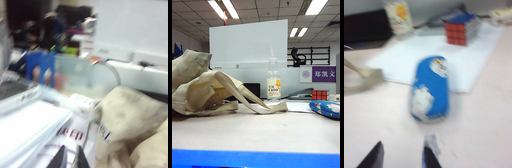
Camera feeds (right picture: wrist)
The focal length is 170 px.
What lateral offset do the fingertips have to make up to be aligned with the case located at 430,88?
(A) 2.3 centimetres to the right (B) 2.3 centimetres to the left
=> (A) 2.3 centimetres to the right
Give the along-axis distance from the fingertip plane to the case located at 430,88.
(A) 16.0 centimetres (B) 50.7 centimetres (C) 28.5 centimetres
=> (A) 16.0 centimetres
